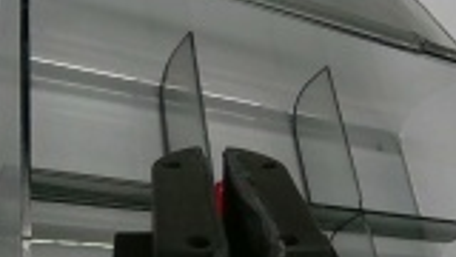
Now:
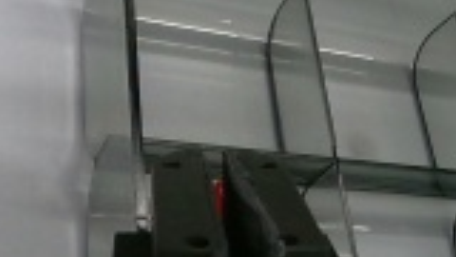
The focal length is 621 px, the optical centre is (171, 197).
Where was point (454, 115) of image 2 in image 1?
[325, 156]
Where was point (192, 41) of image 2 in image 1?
[92, 82]
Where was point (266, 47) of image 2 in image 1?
[159, 90]
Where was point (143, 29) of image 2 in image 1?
[46, 71]
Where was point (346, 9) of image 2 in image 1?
[232, 60]
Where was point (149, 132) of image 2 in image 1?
[47, 164]
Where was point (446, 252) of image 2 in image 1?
out of view
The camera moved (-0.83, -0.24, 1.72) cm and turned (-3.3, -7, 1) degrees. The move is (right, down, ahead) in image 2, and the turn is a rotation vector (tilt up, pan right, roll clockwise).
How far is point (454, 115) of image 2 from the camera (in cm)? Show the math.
In image 1: (325, 156)
Lens distortion: small
Corrected for the turn = (325, 156) rotated by (3.3, 7, -1) degrees = (409, 114)
Disparity in x = 409 − 454 = -45 px
Pixels from centre = 409 − 171 = 238 px
Depth = (focal length × move right − pixels from centre × move ahead) / disparity = (621 × (-0.83) − 238 × 1.72) / (-45) = (-515.43 − 409.36) / (-45) = -924.79 / (-45) = 20.6 cm
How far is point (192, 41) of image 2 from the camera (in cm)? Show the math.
In image 1: (92, 82)
Lens distortion: small
Corrected for the turn = (92, 82) rotated by (3.3, 7, -1) degrees = (165, 46)
Disparity in x = 165 − 192 = -27 px
Pixels from centre = 165 − 171 = -6 px
Depth = (focal length × move right − pixels from centre × move ahead) / disparity = (621 × (-0.83) − (-6) × 1.72) / (-27) = (-515.43 − (-10.32)) / (-27) = -505.11 / (-27) = 18.7 cm
